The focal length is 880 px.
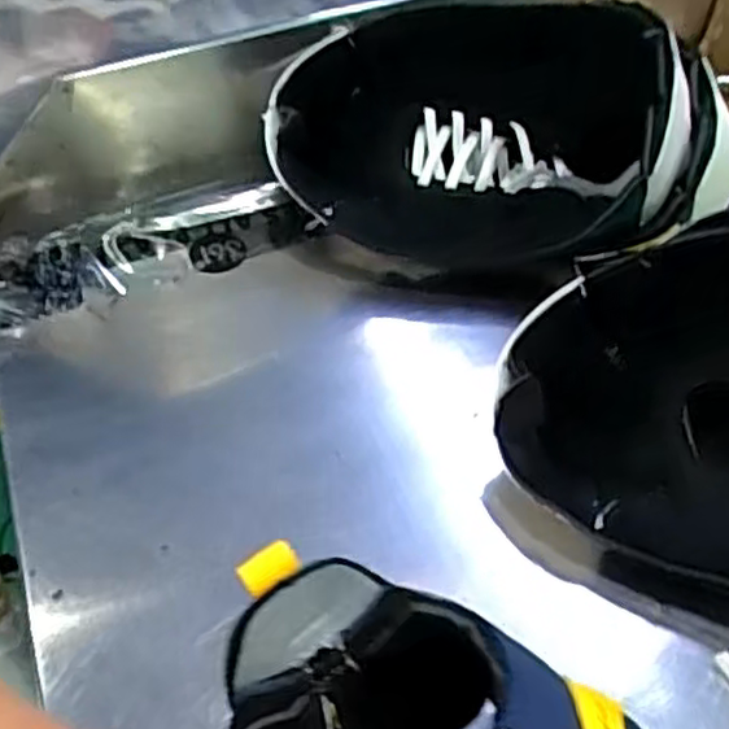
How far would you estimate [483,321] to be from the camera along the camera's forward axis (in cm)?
47.2

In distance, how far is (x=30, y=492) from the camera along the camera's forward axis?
40.5 centimetres

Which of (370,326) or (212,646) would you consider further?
(370,326)

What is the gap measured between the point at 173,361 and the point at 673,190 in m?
0.28

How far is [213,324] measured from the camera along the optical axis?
0.49 metres

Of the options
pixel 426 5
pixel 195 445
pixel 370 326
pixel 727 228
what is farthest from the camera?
pixel 426 5

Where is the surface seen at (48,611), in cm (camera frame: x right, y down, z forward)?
(-13.0, 10.2, 36.2)

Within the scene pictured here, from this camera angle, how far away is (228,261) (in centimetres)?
53.3

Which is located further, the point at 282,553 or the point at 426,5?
the point at 426,5

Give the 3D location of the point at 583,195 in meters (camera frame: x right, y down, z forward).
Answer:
(0.133, -0.103, 0.540)

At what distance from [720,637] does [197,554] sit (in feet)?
0.69

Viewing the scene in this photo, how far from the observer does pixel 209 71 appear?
1.721 ft

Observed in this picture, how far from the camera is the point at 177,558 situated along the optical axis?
1.219ft

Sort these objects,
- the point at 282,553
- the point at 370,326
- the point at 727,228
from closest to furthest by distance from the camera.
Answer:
the point at 282,553, the point at 727,228, the point at 370,326

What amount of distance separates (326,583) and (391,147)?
339 millimetres

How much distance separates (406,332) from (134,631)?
0.659ft

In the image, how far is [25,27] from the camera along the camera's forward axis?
98.34 inches

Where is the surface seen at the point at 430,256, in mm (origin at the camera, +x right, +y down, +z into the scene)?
(38, -63, 513)

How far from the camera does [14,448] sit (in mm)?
433

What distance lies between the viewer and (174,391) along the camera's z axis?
1.497 ft

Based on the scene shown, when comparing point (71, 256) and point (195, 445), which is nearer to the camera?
point (195, 445)

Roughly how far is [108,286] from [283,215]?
0.384 ft

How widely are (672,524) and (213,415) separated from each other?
21.8cm
